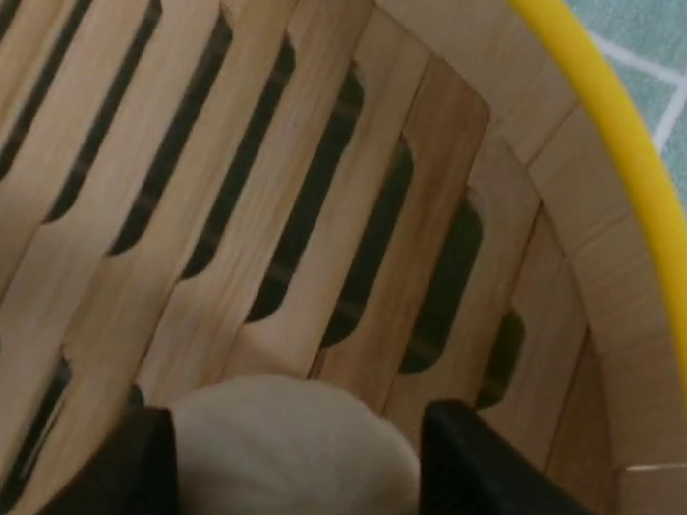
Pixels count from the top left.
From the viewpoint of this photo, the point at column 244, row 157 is 176 mm away.
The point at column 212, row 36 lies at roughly 181 mm from the camera.
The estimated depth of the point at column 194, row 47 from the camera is 178 mm.
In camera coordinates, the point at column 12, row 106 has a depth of 174 mm.
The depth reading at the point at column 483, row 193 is 172 mm.
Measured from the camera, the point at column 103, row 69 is 176 mm away.
